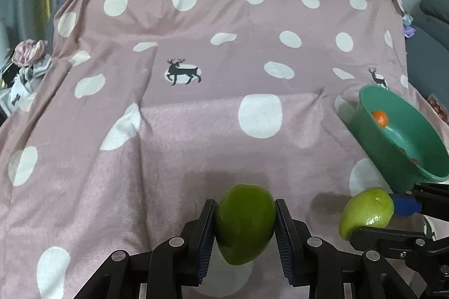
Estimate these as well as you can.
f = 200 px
Prompt: Not the pixel distance, the real one: how far is the green fruit at (246,211) from the cloth at (179,89)? Answer in a sentence.
Response: The straight-line distance between the green fruit at (246,211) and the cloth at (179,89) is 10.4 in.

Prompt: Edge to edge, how wide is the green fruit at (246,211)? Answer in a sentence.
Response: To fit around the green fruit at (246,211), the fingers should spread 1.2 in.

